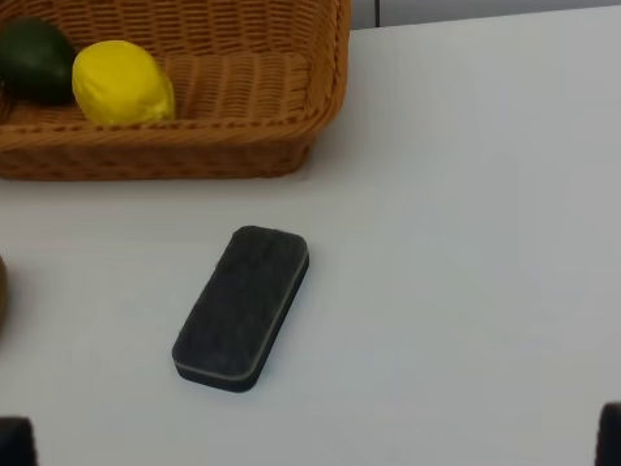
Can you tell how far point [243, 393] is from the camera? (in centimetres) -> ~44.1 centimetres.
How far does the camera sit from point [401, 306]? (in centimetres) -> ~47.4 centimetres.
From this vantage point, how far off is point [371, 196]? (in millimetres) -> ~540 millimetres.
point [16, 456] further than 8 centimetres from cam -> Yes.
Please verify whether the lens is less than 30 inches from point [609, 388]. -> Yes.
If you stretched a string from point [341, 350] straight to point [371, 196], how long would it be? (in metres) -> ~0.128 metres.
